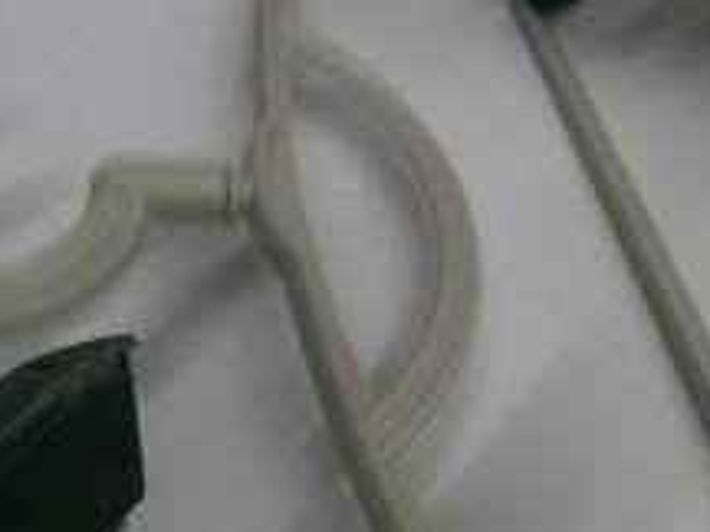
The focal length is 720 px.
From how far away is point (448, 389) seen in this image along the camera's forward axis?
0.510 ft

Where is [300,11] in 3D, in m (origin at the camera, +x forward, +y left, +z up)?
(0.222, 0.015, 0.076)

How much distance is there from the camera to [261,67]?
195mm

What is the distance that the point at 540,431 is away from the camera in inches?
5.97

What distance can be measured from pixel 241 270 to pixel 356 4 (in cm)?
10.4

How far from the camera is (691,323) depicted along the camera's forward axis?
0.170 metres

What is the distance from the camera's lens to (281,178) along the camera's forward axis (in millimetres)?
178

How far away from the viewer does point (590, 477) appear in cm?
14.7

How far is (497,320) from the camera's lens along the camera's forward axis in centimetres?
16.7

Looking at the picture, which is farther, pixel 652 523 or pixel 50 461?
pixel 652 523

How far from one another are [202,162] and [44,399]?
0.380 feet

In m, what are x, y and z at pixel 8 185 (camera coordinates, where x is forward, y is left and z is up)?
(0.176, 0.080, 0.018)

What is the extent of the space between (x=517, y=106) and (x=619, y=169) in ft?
0.115

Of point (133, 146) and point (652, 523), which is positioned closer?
point (652, 523)

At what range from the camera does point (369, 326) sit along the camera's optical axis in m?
0.162

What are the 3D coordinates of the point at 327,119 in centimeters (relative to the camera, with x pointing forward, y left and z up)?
(19.6, 0.7, 3.9)

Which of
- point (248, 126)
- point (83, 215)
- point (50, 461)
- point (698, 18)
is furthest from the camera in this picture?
point (698, 18)

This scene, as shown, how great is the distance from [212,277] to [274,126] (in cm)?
4.5

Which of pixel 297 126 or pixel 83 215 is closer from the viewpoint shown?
pixel 83 215

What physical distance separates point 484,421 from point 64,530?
0.097 meters

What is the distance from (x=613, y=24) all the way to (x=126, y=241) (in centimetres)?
17.3

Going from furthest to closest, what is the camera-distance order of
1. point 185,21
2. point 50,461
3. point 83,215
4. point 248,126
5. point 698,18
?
point 698,18 → point 185,21 → point 248,126 → point 83,215 → point 50,461

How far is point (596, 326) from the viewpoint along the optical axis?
16.9cm
